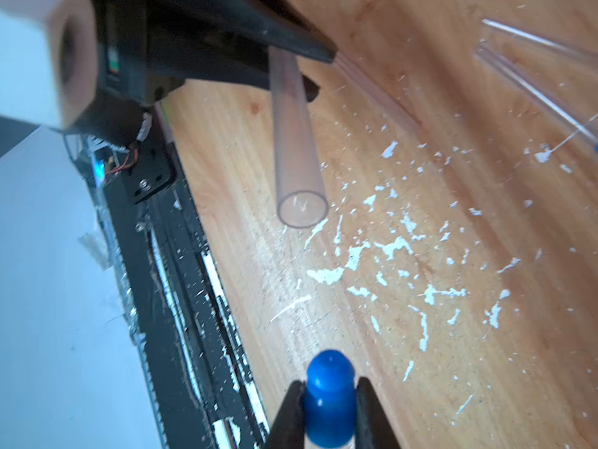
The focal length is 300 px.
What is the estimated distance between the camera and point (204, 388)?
34.1cm

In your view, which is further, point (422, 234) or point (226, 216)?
point (226, 216)

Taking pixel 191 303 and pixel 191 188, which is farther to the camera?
pixel 191 188

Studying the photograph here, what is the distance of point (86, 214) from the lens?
446mm

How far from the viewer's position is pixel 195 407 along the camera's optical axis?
0.339 m

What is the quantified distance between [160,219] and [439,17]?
0.394m

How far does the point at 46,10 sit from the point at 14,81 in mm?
18

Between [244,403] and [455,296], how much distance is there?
23.6 cm

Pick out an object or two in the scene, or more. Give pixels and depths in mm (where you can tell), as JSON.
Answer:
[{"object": "clear test tube", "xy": [299, 147]}, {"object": "bare tube", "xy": [375, 92], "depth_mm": 325}, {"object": "blue stopper", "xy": [329, 398], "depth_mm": 82}]

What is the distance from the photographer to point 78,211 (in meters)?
0.453

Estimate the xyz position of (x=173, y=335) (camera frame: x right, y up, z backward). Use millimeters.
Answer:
(-142, -119, -365)

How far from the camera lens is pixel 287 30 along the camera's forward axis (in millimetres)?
135

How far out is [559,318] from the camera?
23.1cm

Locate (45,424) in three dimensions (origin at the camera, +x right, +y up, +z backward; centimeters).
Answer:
(-30.8, -23.0, -40.8)

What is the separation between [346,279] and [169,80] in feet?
0.711

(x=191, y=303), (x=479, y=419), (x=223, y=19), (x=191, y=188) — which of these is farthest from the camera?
(x=191, y=188)

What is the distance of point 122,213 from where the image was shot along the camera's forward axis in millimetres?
424

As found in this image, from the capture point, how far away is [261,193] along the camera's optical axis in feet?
1.165
